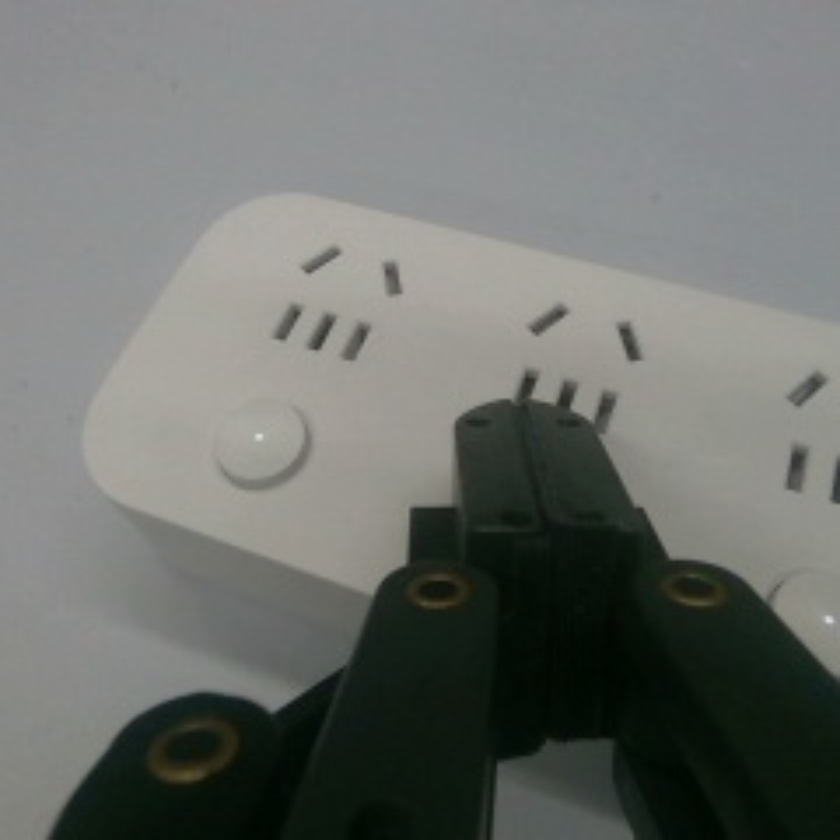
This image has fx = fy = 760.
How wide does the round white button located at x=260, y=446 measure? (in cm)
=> 1.4 cm
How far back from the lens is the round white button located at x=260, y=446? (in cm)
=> 11.7 cm
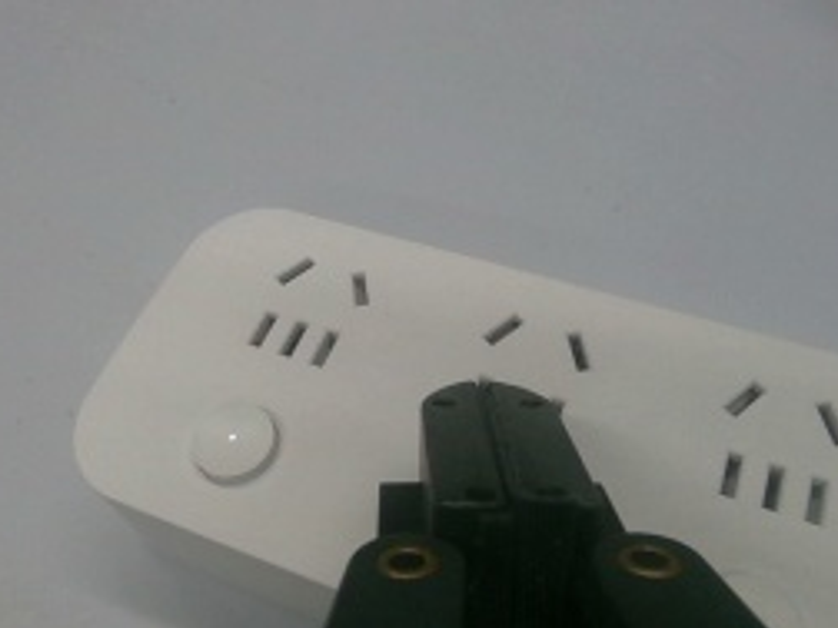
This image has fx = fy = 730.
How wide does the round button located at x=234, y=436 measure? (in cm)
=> 1.5 cm
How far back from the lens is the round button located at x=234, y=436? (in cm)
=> 12.3 cm
